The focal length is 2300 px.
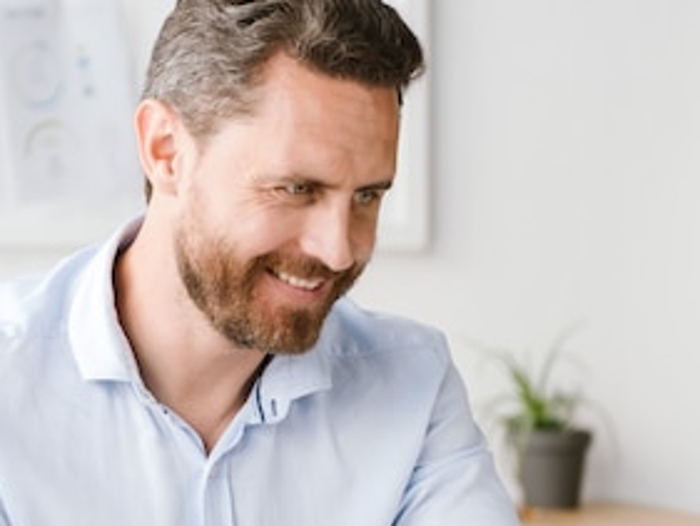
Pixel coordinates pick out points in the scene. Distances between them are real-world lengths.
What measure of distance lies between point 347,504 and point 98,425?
0.82 ft

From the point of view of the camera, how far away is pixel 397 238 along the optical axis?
3.99 m

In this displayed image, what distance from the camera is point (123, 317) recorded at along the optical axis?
2.17 metres

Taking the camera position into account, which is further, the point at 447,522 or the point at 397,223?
the point at 397,223

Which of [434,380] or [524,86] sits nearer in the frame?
[434,380]

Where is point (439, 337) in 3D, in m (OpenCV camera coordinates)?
(0.09, 0.07, 2.30)

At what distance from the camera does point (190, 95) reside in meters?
2.06

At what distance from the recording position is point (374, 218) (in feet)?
6.80

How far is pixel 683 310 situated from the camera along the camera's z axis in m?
4.24

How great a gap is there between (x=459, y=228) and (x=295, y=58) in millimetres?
2095

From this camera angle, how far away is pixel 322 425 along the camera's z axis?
2175 mm

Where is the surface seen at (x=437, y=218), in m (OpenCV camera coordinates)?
(0.15, -0.08, 4.07)

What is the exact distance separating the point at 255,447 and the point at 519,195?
2.06m

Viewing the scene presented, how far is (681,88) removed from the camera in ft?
14.0

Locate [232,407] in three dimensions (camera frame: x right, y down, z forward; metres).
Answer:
(-0.11, 0.14, 2.16)

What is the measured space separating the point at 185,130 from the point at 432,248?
78.7 inches

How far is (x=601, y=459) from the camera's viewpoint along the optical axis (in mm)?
4168

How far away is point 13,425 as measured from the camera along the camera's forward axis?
2.04 m

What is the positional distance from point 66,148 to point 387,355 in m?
1.64

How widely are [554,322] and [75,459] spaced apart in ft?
7.14

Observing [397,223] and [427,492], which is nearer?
[427,492]
